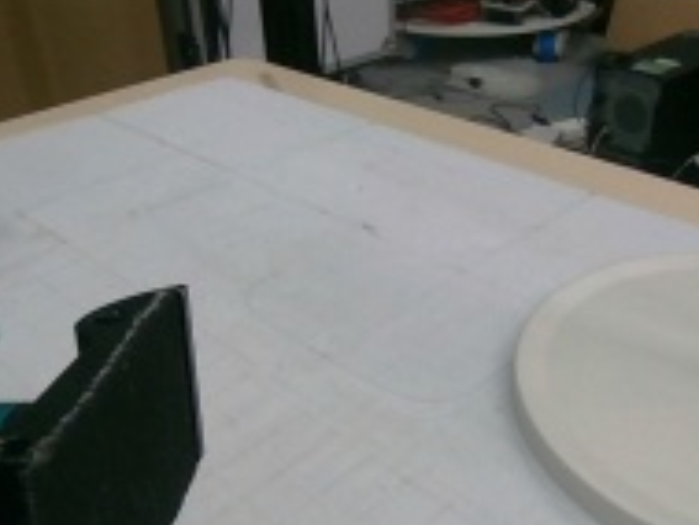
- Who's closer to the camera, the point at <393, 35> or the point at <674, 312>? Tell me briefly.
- That's the point at <674, 312>.
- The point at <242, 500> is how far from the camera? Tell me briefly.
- It's about 0.30 metres away.
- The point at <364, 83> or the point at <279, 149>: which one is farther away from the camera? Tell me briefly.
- It's the point at <364, 83>.
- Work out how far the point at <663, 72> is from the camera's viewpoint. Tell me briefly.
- Looks like 1.63 metres.
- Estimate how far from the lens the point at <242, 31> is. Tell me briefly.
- 1.65 metres or so.
